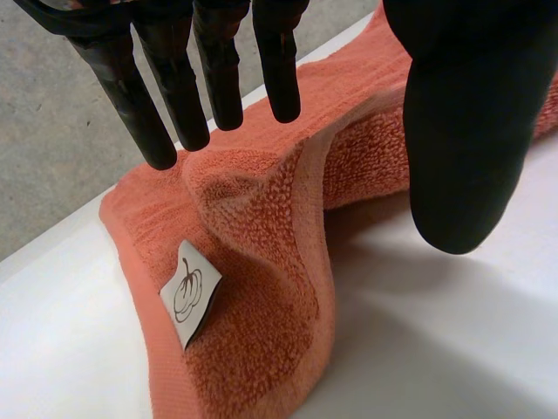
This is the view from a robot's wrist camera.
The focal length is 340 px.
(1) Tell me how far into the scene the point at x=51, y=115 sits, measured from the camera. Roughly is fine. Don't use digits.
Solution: Five hundred twelve millimetres
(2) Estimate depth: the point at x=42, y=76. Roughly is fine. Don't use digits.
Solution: Four hundred ninety-seven millimetres
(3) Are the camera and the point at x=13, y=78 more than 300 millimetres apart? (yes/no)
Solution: Yes
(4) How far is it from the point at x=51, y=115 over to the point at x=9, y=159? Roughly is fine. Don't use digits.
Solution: Eighty-seven millimetres
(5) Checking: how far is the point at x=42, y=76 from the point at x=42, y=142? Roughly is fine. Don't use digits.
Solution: Ninety-six millimetres
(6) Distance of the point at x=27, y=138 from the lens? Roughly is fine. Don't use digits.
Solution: Five hundred four millimetres
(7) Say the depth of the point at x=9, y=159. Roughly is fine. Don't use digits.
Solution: Four hundred ninety-eight millimetres
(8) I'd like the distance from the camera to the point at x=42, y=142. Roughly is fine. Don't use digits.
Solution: Five hundred fourteen millimetres
